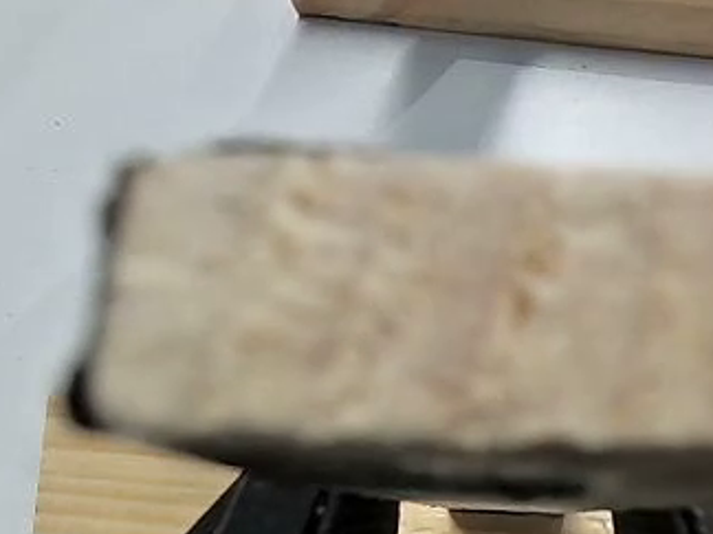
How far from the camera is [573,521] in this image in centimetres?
11.4

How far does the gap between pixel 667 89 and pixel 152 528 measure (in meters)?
0.159

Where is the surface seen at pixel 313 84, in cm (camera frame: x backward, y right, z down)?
(-20.3, -1.1, -5.2)

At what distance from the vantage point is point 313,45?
0.210 meters

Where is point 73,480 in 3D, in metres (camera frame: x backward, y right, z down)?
(-0.151, -0.058, 0.045)

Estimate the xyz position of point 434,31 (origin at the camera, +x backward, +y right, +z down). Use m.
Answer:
(-0.200, 0.023, -0.068)

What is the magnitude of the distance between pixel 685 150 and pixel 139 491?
14.7 centimetres

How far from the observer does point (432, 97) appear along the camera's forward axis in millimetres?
189

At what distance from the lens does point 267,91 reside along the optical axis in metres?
0.207

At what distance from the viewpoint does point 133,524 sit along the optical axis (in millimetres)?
142

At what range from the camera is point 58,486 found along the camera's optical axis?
5.95 inches

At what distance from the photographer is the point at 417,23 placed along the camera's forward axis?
0.658ft

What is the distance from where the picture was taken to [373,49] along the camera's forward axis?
20.3cm

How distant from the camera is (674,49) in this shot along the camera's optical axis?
0.170 m
